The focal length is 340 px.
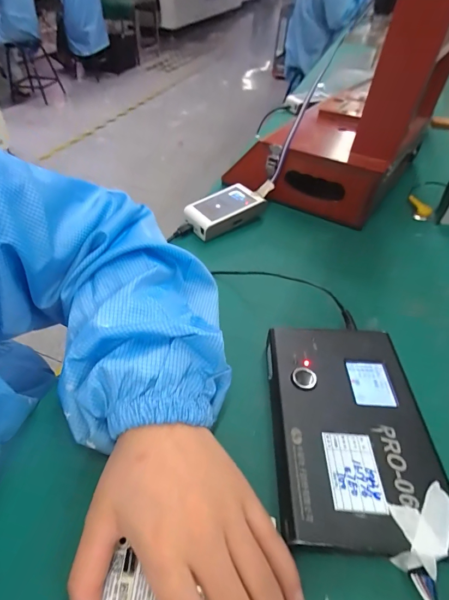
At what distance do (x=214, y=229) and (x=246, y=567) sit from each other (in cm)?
33.0

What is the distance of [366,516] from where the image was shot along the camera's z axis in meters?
0.194

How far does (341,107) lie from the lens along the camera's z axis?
20.88 inches

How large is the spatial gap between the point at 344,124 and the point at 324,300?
303 millimetres

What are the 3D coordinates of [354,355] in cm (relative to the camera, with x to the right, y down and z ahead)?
(10.2, 4.5, 27.6)

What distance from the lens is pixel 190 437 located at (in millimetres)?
205

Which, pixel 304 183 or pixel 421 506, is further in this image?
pixel 304 183

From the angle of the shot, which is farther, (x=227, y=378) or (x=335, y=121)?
(x=335, y=121)

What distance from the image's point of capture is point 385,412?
243 mm

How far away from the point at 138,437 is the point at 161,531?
0.051m

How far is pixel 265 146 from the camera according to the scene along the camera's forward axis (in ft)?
1.468

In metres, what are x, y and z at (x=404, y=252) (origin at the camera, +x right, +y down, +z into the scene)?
(0.210, -0.054, 0.418)

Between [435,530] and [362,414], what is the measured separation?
0.234ft

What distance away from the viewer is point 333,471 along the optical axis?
211mm

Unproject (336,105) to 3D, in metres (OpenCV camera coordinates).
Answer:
(0.166, -0.292, 0.535)

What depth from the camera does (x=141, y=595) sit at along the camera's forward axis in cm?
17.6

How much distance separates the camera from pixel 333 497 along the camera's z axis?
7.89 inches

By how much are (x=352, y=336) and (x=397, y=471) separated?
10.6cm

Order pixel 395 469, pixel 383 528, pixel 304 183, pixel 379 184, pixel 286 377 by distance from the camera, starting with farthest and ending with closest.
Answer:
pixel 304 183
pixel 379 184
pixel 286 377
pixel 395 469
pixel 383 528

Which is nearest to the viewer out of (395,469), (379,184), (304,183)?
(395,469)

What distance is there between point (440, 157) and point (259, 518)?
0.732m

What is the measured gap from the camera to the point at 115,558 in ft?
0.612

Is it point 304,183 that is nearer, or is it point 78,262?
point 78,262
